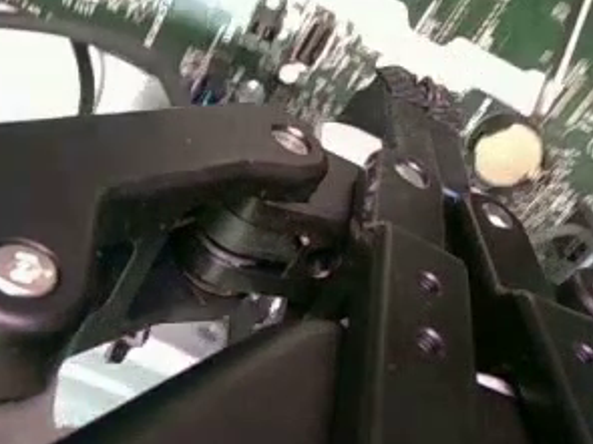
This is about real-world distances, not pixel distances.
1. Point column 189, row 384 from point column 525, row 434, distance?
3.8 centimeters.
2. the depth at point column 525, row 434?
8.8 centimeters.
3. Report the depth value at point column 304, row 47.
19.7 centimeters.
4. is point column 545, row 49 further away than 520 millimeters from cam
No.
